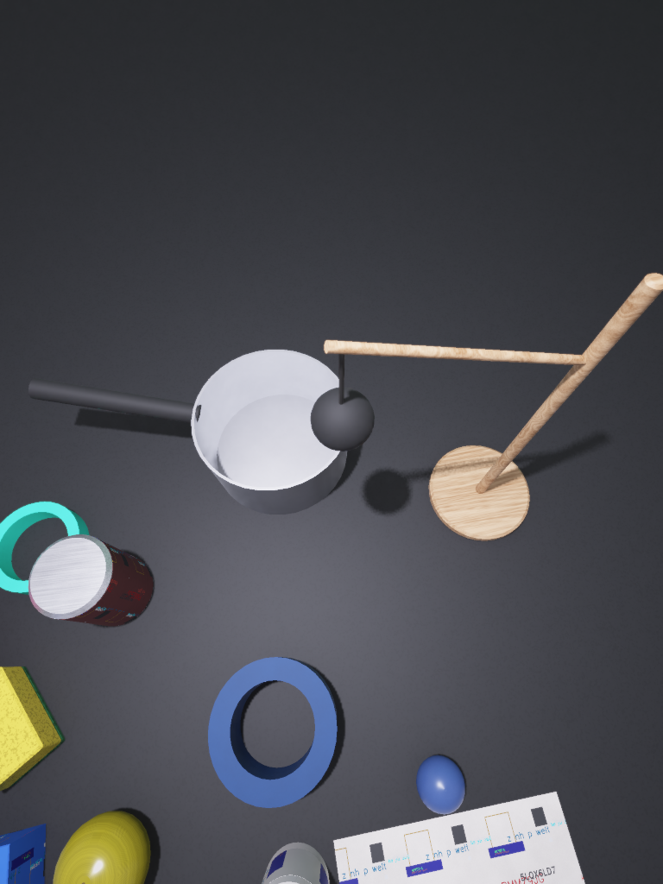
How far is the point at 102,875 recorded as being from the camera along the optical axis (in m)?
0.358

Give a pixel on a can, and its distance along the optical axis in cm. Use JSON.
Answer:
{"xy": [90, 583], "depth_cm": 40.8}

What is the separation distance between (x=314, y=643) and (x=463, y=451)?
278 mm

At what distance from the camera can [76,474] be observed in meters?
0.570

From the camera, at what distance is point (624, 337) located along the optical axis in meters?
0.646

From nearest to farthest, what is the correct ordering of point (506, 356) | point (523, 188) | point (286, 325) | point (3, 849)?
1. point (506, 356)
2. point (3, 849)
3. point (286, 325)
4. point (523, 188)

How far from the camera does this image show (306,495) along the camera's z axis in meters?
0.503

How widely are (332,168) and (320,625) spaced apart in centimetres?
74.0

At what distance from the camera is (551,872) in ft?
1.331

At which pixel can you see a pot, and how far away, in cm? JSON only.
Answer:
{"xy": [243, 426], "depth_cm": 59.0}

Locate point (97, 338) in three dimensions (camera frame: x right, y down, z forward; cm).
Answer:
(-33.1, -14.6, 65.7)

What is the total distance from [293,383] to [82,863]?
0.483 m

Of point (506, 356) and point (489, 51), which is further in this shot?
point (489, 51)

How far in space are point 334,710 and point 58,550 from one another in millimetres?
289

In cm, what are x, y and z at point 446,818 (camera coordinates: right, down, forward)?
(10.5, 34.4, 42.2)

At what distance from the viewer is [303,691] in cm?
42.5

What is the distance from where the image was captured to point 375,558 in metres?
0.522

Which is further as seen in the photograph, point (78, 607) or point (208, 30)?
point (208, 30)

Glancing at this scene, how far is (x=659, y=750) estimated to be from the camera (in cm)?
44.2
